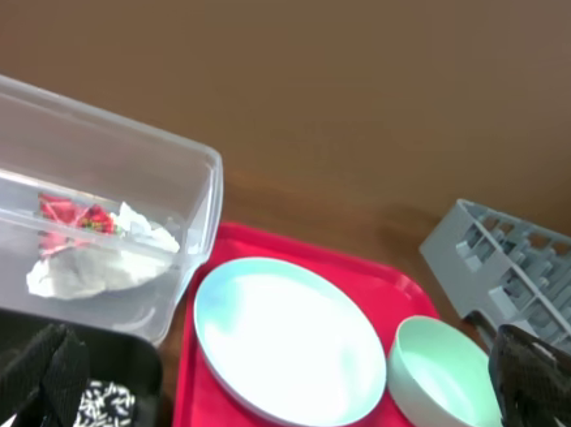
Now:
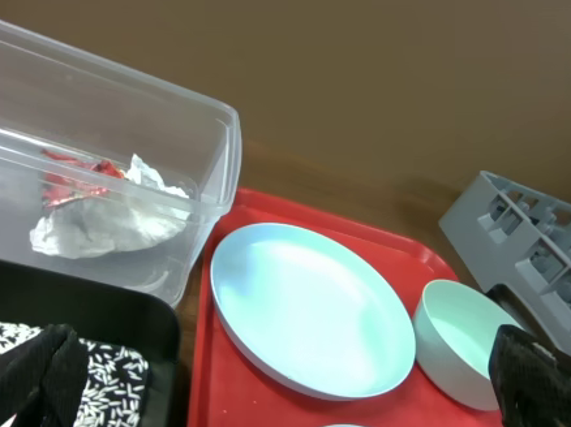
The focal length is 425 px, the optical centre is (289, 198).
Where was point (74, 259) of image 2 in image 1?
[68, 300]
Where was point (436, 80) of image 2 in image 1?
[413, 113]
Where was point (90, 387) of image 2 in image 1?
[81, 422]
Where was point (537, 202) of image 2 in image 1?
[513, 228]
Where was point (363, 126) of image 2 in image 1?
[345, 157]
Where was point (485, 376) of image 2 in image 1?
[448, 405]
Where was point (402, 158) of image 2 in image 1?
[383, 186]
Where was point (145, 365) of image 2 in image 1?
[131, 399]
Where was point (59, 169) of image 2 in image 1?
[51, 226]
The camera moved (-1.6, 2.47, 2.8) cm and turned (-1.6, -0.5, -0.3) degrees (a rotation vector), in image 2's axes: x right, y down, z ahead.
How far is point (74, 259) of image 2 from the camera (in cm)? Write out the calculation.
In image 1: (68, 300)
Lens distortion: small
Without the rotation = (68, 300) rotated by (1.6, 0.5, 0.3) degrees = (74, 286)
Shift in y = 286 - 259 = 27 px
Pixels from centre = 286 - 198 = 88 px
Depth = (focal length · move down - pixels from centre · move ahead) / shift = (425 · 2.47 - 88 · 2.8) / 27 = (1049.75 - 246.4) / 27 = 803.35 / 27 = 29.8 cm
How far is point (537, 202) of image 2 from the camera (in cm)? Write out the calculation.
In image 1: (513, 228)
Lens distortion: small
Without the rotation = (513, 228) rotated by (1.6, 0.5, 0.3) degrees = (517, 217)
Shift in x = 517 - 537 = -20 px
Pixels from centre = 517 - 289 = 228 px
Depth = (focal length · move right - pixels from centre · move ahead) / shift = (425 · (-1.6) - 228 · 2.8) / (-20) = (-680 - 638.4) / (-20) = -1318.4 / (-20) = 65.9 cm
